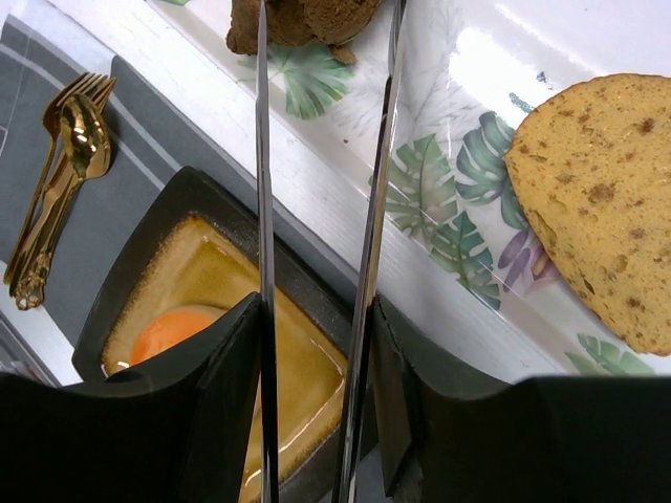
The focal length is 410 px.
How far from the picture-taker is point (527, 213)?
0.18 meters

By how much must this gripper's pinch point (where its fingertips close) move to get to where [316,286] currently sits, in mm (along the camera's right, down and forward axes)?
(-5, -1, 77)

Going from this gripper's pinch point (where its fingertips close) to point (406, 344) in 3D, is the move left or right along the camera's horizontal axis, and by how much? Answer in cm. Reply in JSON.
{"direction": "right", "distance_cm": 2.3}

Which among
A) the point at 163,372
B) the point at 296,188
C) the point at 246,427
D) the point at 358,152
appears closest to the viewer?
the point at 163,372

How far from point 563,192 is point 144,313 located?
0.27 metres

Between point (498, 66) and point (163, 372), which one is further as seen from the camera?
point (498, 66)

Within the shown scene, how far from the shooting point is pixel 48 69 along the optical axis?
0.30 metres

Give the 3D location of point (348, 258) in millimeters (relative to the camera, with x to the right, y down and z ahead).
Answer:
(8, 0, 243)

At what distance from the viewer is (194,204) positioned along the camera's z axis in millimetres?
251

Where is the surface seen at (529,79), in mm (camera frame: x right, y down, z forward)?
(90, -83, 189)

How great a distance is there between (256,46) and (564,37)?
152 millimetres

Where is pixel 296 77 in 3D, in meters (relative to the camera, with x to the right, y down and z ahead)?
(-0.023, -0.103, 0.234)

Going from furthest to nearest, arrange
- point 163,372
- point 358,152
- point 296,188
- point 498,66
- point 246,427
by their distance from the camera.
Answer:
point 296,188 → point 358,152 → point 498,66 → point 246,427 → point 163,372

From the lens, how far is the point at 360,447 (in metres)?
0.23

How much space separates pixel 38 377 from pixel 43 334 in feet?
0.16

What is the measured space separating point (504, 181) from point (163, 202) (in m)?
0.20

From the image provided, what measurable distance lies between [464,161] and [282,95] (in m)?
0.11

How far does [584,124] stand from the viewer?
0.16 metres

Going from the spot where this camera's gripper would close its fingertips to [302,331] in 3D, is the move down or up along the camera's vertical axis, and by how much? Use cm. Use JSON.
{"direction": "down", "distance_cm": 2.8}

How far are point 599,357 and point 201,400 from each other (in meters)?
0.20

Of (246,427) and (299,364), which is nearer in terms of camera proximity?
(246,427)

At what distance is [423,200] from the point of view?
218mm

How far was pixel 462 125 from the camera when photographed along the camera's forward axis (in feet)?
0.67

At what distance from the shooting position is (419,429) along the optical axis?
0.07 m

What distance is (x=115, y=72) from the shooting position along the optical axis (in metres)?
0.28

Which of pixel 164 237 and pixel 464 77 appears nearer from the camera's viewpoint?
pixel 464 77

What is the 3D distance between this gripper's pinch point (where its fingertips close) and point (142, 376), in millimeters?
80
